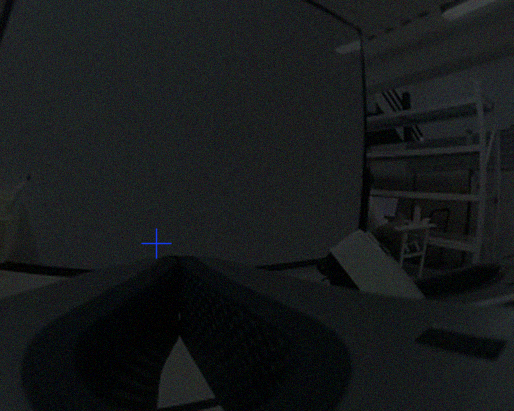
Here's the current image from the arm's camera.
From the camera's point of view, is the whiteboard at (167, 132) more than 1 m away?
no
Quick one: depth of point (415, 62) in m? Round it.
3.07 m
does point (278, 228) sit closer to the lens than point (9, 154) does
no
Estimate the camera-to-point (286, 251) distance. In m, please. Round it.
0.81 m
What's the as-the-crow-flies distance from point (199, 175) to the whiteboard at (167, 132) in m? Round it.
0.13 m
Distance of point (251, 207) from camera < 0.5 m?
no
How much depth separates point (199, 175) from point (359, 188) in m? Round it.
0.38 m
